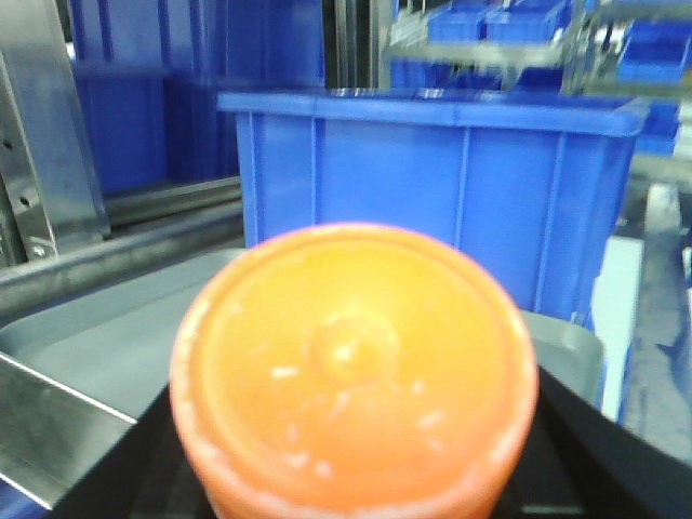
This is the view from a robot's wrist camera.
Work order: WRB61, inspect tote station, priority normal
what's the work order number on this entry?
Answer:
The work order number is WRB61.
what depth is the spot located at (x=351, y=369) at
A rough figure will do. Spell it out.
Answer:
Eight centimetres
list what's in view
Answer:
orange round cup, blue bins, grey tray-like surface, metal frame
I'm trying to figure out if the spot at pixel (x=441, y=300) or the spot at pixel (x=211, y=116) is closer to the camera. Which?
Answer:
The spot at pixel (x=441, y=300)
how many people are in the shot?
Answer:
none
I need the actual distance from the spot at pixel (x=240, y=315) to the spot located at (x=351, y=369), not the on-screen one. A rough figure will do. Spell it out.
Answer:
Two centimetres
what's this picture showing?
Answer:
A blurry orange round cup, likely the gripper's suction cup, is in front of a big blue bin on a grey surface, with more blue bins and metal framing behind.
